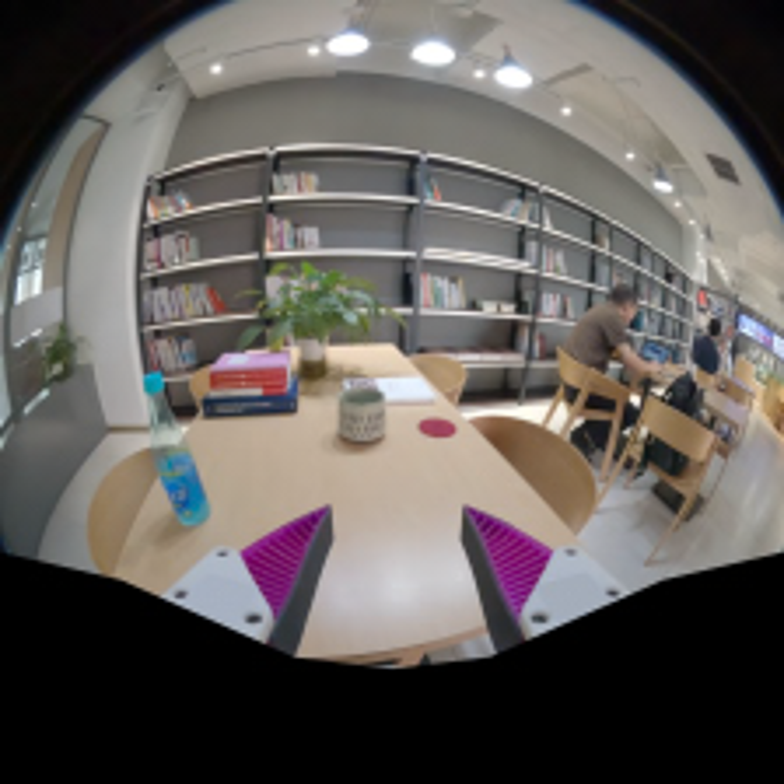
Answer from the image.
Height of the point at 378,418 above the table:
2 in.
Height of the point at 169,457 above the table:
5 in.
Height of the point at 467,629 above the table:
0 in.
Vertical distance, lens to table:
13 in.
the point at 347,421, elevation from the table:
2 in.
